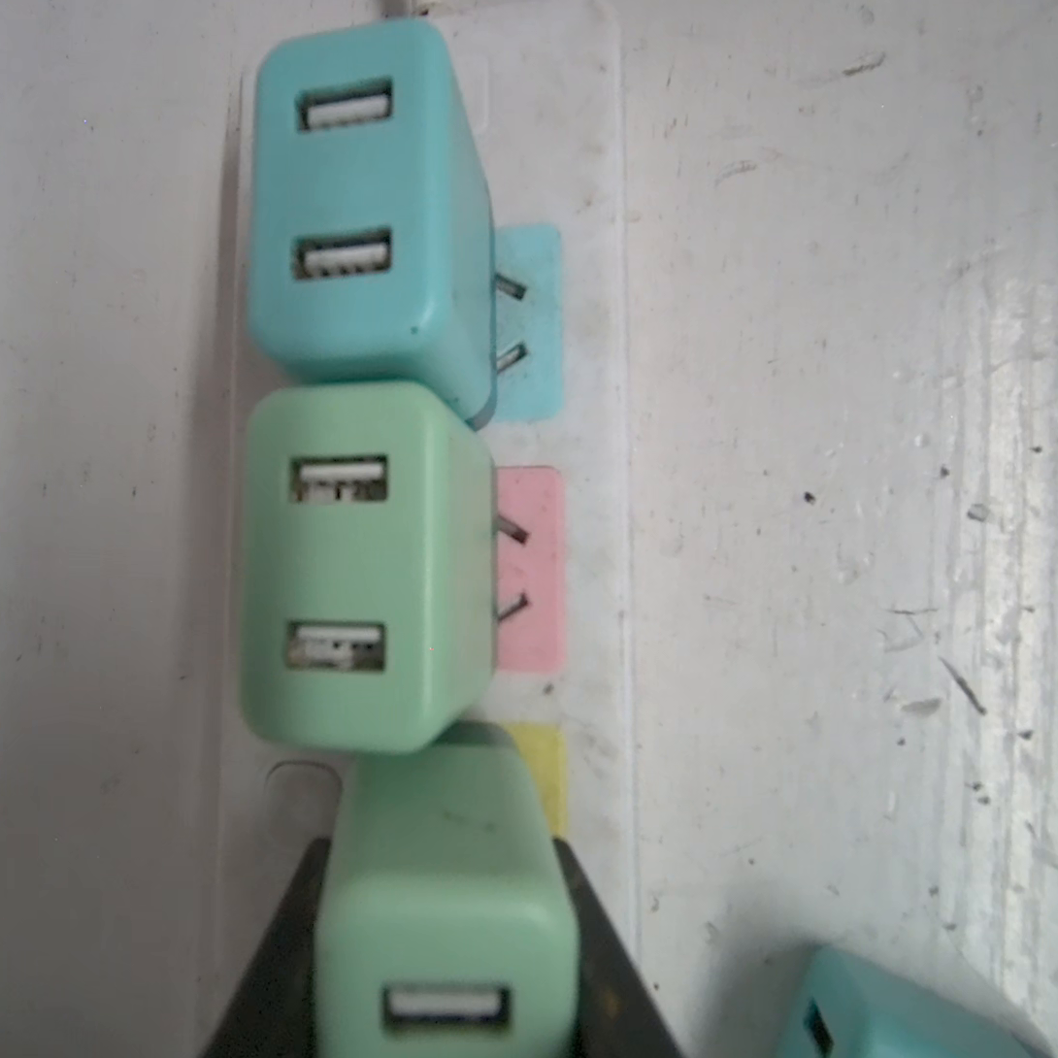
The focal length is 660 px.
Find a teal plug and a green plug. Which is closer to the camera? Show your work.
Teal plug: at (872, 1036), depth ~ 10.5 cm
Green plug: at (445, 935), depth ~ 6.1 cm
Comparison: 6.1 < 10.5
Closer to the camera: green plug
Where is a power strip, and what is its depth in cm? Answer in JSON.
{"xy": [535, 57], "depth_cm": 12.4}
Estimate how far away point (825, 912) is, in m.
0.128
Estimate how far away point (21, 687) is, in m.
0.172
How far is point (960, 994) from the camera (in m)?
0.123
